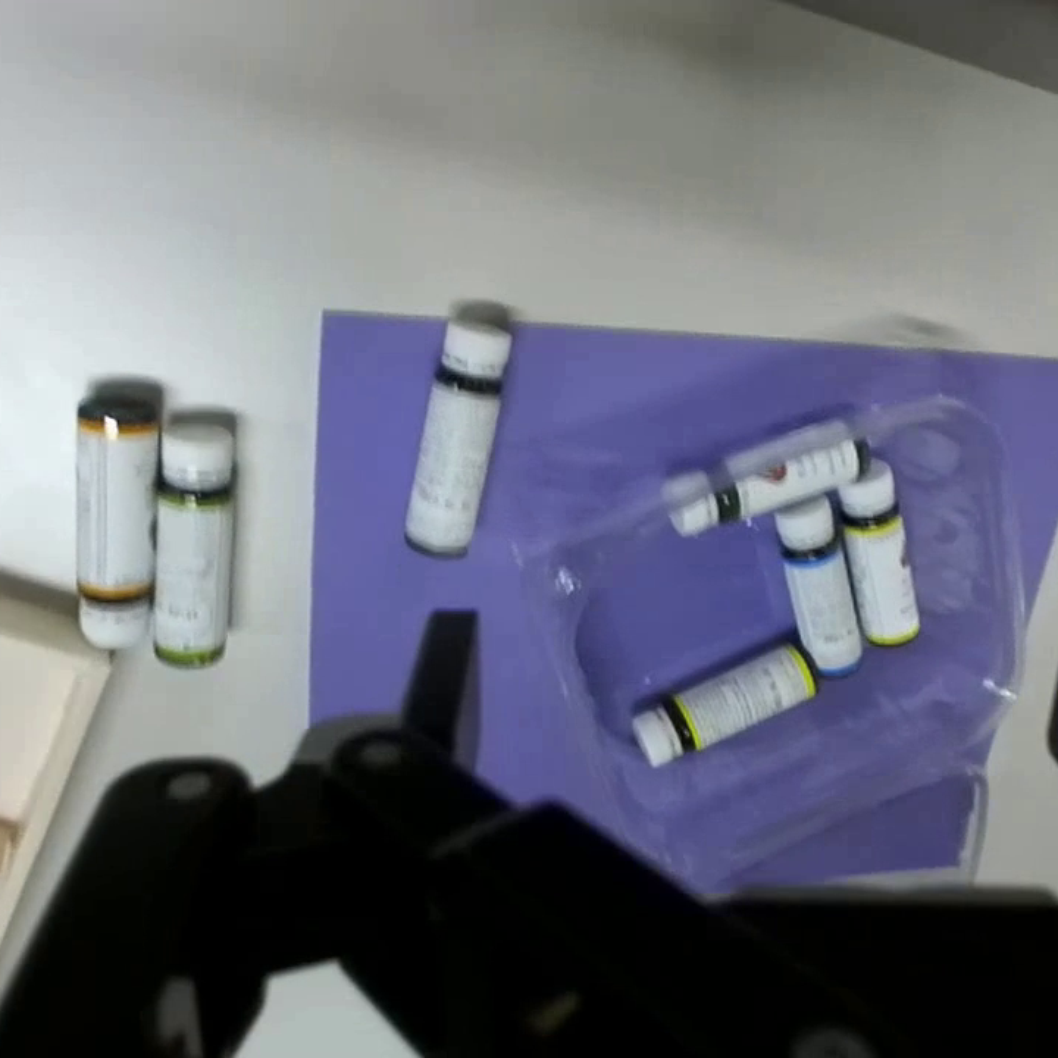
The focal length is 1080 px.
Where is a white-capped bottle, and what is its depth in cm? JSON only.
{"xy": [465, 394], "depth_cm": 36.6}
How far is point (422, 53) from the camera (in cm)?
33.9
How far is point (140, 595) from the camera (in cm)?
36.5
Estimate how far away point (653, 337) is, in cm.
39.9
